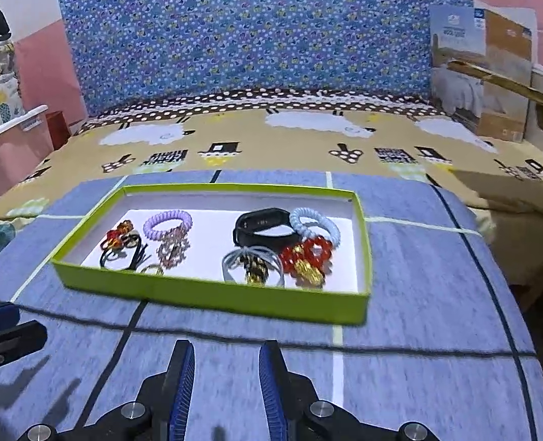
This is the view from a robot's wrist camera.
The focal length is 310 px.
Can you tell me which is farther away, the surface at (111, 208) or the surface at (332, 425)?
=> The surface at (111, 208).
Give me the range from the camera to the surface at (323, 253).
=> Approx. 10.0 inches.
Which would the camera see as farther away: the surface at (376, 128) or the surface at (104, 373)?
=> The surface at (376, 128).
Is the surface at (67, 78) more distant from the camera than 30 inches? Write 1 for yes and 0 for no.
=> 1
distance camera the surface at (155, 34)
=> Approx. 45.6 inches.
